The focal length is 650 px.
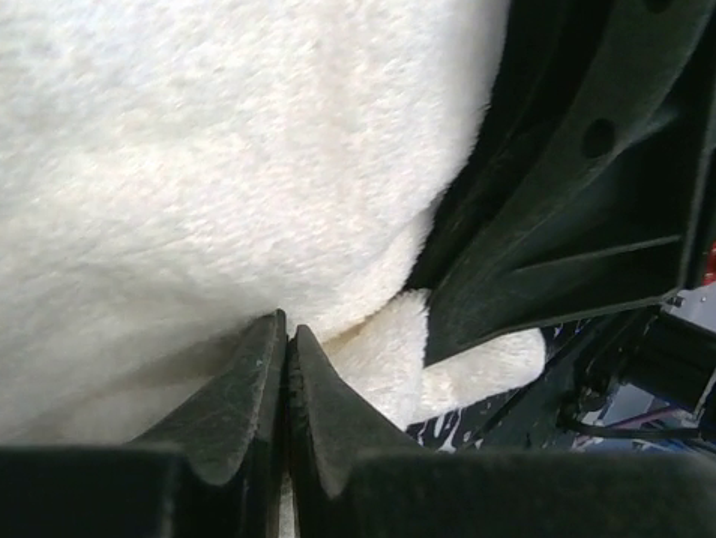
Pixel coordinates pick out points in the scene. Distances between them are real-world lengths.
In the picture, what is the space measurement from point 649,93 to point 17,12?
125mm

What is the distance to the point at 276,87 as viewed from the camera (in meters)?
0.12

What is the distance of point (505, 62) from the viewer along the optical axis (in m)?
0.18

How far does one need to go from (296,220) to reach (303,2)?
0.138ft

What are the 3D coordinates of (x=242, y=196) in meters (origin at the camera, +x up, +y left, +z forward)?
(0.014, 0.022, 0.122)

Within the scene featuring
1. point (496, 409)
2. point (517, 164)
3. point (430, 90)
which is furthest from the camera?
point (496, 409)

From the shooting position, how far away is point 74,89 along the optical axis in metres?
0.09

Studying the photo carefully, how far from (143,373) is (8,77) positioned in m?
0.07

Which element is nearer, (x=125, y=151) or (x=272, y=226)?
(x=125, y=151)

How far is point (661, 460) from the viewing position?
1.41 inches

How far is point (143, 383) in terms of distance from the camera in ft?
0.42

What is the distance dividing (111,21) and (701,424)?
1.618 feet

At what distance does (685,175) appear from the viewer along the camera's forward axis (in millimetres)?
168

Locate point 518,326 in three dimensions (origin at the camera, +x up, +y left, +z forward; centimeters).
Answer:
(-1.7, -4.6, 19.6)

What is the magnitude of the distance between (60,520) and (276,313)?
11.1 cm

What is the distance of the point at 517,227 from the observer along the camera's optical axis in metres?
0.17

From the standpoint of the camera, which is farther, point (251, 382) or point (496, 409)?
point (496, 409)

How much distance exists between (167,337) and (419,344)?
7.9 cm

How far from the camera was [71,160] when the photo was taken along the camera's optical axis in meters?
0.10

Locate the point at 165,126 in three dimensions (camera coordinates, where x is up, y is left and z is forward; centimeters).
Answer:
(2.4, 3.3, 10.7)

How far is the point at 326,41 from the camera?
0.12m

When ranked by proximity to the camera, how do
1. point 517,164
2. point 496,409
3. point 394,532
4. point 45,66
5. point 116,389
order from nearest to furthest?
point 394,532 < point 45,66 < point 116,389 < point 517,164 < point 496,409

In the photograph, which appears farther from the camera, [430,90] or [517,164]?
[517,164]
